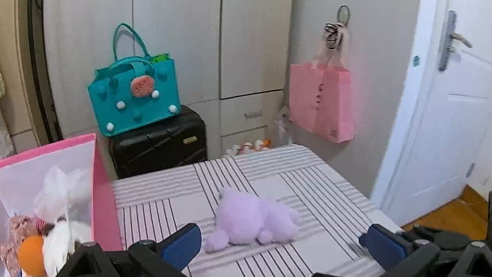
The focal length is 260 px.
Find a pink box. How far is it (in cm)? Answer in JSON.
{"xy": [78, 149], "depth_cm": 26.8}
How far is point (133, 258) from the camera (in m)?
0.078
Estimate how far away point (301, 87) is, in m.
1.026
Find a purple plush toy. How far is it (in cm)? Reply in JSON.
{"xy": [244, 218], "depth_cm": 29.6}
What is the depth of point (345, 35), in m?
0.839
